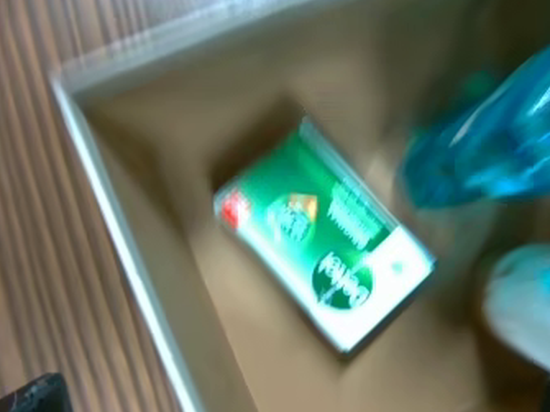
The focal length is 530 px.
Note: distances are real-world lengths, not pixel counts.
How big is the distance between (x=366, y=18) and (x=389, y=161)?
3.05 inches

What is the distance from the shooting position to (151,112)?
0.220 meters

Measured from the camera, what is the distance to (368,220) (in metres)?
0.231

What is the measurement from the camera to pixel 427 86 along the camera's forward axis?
261 millimetres

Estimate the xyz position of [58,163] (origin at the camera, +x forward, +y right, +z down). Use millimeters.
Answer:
(262, -102, -20)

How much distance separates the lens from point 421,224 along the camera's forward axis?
0.852 ft

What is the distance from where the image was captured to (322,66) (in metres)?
0.260

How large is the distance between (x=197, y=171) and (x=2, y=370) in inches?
5.16

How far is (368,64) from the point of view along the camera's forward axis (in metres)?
0.262

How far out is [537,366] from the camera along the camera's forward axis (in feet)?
0.838

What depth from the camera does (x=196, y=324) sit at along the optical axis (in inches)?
8.05

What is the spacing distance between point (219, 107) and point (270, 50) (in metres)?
0.061

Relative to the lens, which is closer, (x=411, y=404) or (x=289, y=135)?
(x=289, y=135)

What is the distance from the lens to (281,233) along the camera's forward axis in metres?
0.232

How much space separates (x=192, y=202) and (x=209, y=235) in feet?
0.058

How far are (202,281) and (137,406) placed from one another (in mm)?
67

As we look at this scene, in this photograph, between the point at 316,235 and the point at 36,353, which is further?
the point at 36,353

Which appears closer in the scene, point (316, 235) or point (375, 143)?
point (316, 235)

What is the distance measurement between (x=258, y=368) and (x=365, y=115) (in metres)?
0.134

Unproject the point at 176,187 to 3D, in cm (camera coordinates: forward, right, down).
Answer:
(26.1, -4.7, -0.9)

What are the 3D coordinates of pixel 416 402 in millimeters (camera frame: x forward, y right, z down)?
(257, 70, 97)
